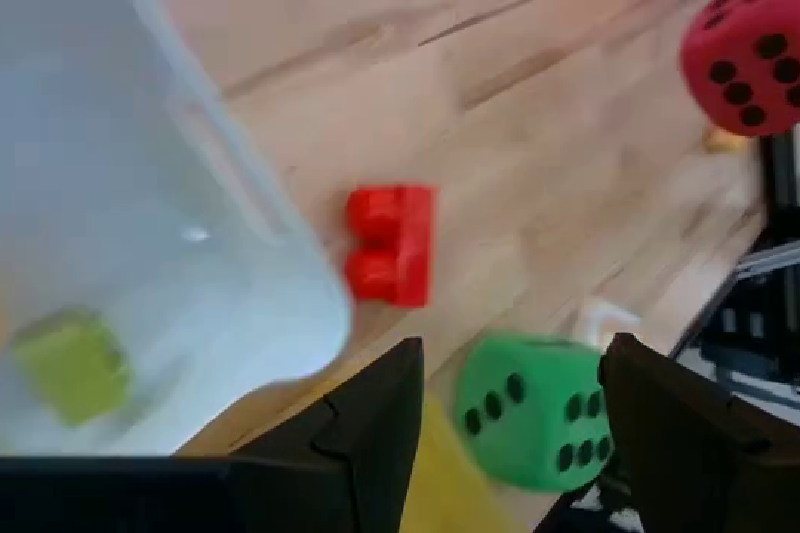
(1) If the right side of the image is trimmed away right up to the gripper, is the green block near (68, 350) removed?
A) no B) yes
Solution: A
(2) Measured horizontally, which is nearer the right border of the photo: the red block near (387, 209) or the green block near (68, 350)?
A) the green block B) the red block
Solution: B
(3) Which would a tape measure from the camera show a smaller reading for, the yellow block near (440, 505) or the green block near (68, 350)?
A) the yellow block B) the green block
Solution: B
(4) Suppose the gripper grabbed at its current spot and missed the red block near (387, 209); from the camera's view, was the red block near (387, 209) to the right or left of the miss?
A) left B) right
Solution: A
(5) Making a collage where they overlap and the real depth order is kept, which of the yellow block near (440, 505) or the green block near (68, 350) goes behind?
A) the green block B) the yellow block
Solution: B
